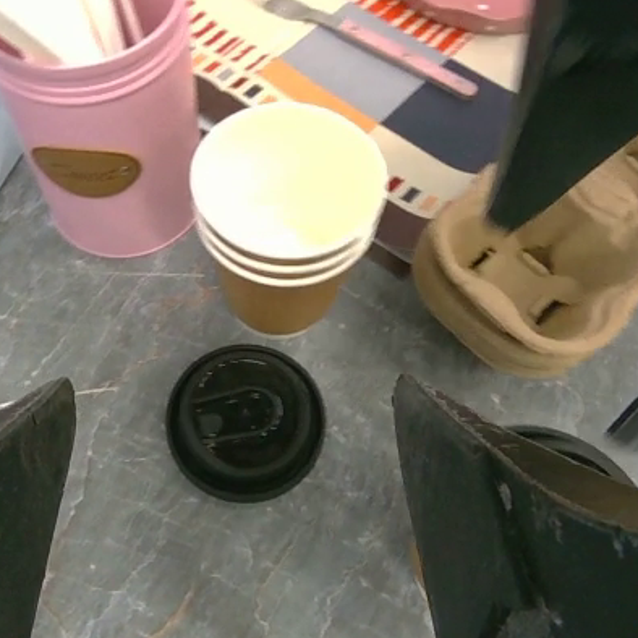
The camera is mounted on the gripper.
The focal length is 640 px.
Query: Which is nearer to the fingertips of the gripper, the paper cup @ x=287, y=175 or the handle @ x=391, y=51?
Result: the paper cup
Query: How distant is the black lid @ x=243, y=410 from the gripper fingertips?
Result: roughly 199 millimetres
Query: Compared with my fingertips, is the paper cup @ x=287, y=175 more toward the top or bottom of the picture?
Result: top
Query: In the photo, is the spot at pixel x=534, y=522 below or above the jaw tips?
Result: below
